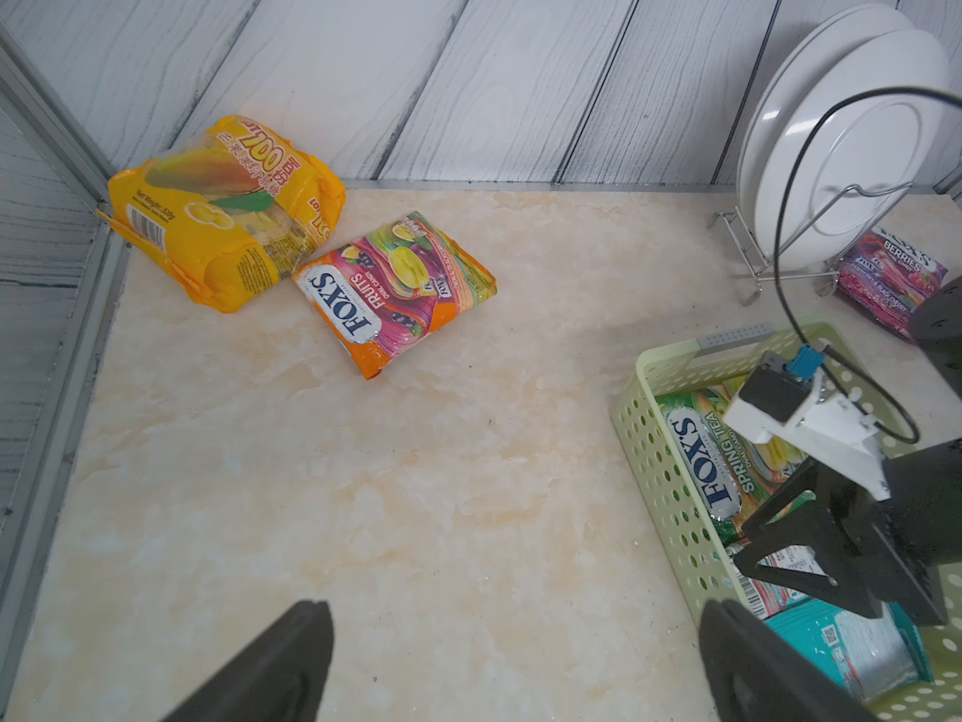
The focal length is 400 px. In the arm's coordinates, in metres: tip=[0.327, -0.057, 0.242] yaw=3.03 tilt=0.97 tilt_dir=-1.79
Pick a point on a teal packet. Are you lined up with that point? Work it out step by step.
Teal packet: pixel (869, 655)
Going straight down, the gripper lands at: (457, 615)
Gap right in the image ≈ 0.310 m
Gap up in the image ≈ -0.026 m
Image right, in the arm's axes = (cos(yaw), sin(yaw)) = (cos(3.03), sin(3.03)) = (-0.994, 0.111)
Image up, in the arm's axes = (-sin(yaw), cos(yaw)) = (-0.111, -0.994)
Move = gap right × image right + gap up × image up = 0.310 × (-0.994, 0.111) + (-0.026) × (-0.111, -0.994) = (-0.305, 0.060) m
New position = tip + move = (0.327, -0.057) + (-0.305, 0.060) = (0.022, 0.003) m
Distance to move = √((-0.305)² + 0.060²) = 0.311 m
Lined up (within 0.02 m)? 0.311 ≥ 0.02, so no
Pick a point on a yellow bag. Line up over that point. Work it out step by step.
Yellow bag: pixel (228, 206)
Going straight down, the gripper lands at: (457, 615)
Gap right in the image ≈ -0.222 m
Gap up in the image ≈ 0.298 m
Image right, in the arm's axes = (cos(yaw), sin(yaw)) = (cos(3.03), sin(3.03)) = (-0.994, 0.111)
Image up, in the arm's axes = (-sin(yaw), cos(yaw)) = (-0.111, -0.994)
Move = gap right × image right + gap up × image up = -0.222 × (-0.994, 0.111) + 0.298 × (-0.111, -0.994) = (0.188, -0.321) m
New position = tip + move = (0.327, -0.057) + (0.188, -0.321) = (0.515, -0.378) m
Distance to move = √(0.188² + (-0.321)²) = 0.372 m
Already lined up (within 0.02 m)? 0.372 ≥ 0.02, so no
